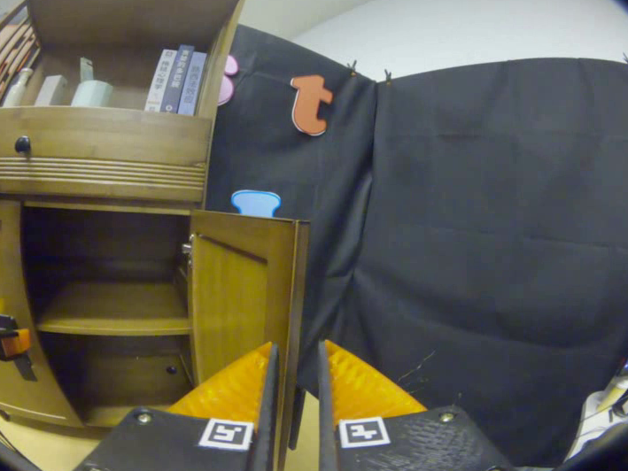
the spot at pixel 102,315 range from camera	382 mm
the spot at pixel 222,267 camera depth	290 mm
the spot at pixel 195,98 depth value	540 mm
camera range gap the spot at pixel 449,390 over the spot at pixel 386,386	547 mm
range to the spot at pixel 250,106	836 mm
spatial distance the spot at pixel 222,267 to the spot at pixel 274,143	707 mm
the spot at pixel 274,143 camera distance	885 mm
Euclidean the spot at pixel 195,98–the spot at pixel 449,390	1097 mm
